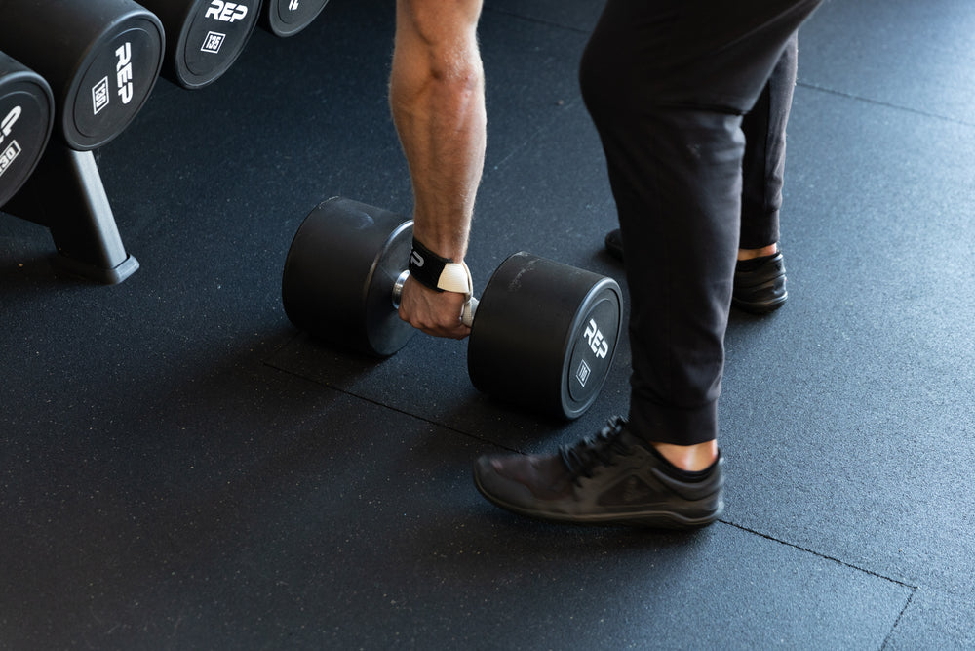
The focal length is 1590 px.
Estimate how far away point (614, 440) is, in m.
1.819
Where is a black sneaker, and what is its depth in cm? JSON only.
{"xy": [603, 483], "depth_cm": 181.7}
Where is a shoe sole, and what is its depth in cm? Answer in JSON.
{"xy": [610, 517], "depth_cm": 181.8}
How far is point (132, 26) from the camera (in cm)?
196.9
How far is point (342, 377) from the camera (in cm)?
204.1
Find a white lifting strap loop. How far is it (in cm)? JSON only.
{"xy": [459, 286], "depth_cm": 184.3}
